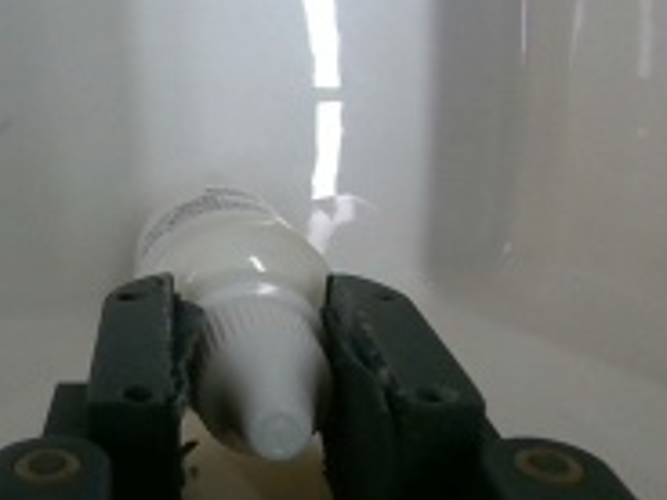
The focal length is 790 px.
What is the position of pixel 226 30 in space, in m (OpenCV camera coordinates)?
(-0.023, -0.046, 0.167)

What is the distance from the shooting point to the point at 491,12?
18.0 centimetres

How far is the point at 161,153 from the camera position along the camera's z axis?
0.551 feet

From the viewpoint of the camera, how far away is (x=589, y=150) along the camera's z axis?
0.579ft

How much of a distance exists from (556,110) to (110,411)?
13.2 cm

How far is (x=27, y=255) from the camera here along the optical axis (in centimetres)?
16.4

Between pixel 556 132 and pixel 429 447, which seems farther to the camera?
pixel 556 132

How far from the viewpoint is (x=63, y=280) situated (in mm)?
167

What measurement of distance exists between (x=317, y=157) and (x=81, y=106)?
0.171ft

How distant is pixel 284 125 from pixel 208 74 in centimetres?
2.0

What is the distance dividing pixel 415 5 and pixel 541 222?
0.178 feet

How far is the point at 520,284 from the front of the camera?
185 mm

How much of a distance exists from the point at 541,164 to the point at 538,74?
1.9 cm

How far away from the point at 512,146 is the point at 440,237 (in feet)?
0.081

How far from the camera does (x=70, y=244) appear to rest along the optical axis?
166 millimetres

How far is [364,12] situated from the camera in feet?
0.571

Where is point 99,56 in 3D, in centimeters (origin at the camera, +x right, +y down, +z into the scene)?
(-4.9, -4.1, 16.1)

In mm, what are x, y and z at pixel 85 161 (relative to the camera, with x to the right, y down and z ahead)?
(-53, -19, 164)

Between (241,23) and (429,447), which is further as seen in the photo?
(241,23)

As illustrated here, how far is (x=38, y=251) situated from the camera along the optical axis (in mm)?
165
